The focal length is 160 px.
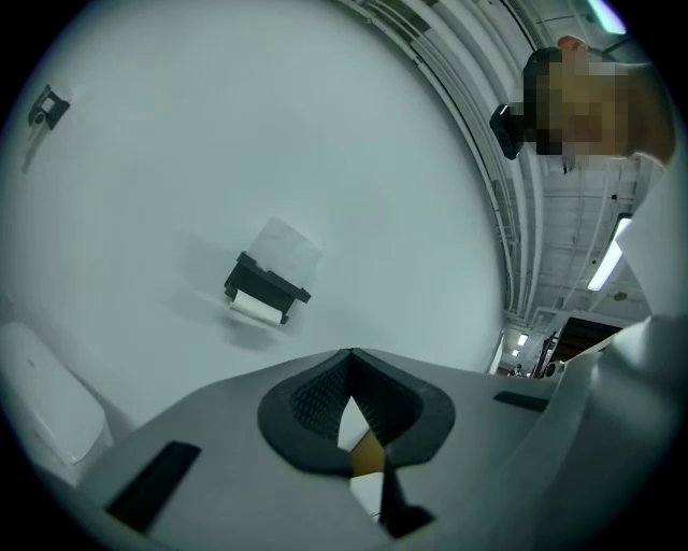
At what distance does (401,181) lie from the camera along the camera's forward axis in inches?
21.54

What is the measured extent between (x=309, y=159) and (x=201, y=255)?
0.353 m

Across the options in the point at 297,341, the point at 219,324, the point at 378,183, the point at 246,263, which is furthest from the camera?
the point at 378,183

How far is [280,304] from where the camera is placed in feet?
1.271

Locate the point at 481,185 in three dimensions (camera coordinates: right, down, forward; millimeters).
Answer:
(1161, -751, 1042)

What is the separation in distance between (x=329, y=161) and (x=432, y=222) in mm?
526

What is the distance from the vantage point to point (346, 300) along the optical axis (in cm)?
48.9

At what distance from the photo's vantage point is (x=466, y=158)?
87.3 centimetres

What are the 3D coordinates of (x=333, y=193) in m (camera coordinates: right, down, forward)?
(-0.031, -0.223, 0.423)

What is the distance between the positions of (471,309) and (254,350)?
147.1 cm

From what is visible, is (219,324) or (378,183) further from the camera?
(378,183)

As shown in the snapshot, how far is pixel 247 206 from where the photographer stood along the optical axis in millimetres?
324

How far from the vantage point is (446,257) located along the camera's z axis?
2.526ft

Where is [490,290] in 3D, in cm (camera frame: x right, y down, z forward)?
(161.3, 18.3, 143.7)

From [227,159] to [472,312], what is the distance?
1.702 meters

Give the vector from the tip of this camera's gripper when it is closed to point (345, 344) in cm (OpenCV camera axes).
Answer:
(-0.5, 18.2, 40.0)

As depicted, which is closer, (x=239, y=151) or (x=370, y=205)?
(x=239, y=151)

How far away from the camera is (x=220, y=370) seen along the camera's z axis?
0.325 meters

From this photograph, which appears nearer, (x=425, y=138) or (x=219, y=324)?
(x=219, y=324)

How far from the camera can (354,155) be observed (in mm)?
437

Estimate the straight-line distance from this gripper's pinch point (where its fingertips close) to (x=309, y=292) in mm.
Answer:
335

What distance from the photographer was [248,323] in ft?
1.174

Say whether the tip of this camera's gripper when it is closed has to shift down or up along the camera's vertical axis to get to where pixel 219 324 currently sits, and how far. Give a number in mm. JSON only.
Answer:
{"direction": "down", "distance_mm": 68}

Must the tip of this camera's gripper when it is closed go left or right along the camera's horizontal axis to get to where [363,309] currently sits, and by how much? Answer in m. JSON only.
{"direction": "right", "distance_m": 0.055}

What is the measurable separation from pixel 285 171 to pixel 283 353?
0.480 meters

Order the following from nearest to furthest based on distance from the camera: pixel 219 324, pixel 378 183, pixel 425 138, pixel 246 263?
pixel 246 263, pixel 219 324, pixel 378 183, pixel 425 138

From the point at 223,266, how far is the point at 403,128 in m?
0.825
